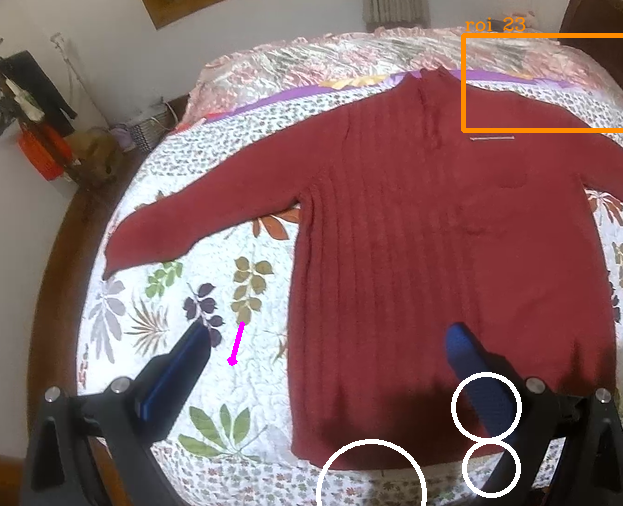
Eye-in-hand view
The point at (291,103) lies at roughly fifty-one centimetres from the camera.
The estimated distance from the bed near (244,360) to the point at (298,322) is nine centimetres.
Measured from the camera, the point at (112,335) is thirty-nine centimetres away.
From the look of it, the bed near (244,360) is thirty-four centimetres from the camera.
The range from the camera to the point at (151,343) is thirty-eight centimetres.
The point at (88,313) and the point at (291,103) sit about sixty centimetres from each other.
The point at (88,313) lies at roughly forty-five centimetres from the camera.
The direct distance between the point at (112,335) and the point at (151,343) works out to ten centimetres.
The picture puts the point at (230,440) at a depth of thirty-one centimetres.
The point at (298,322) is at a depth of thirty-four centimetres.
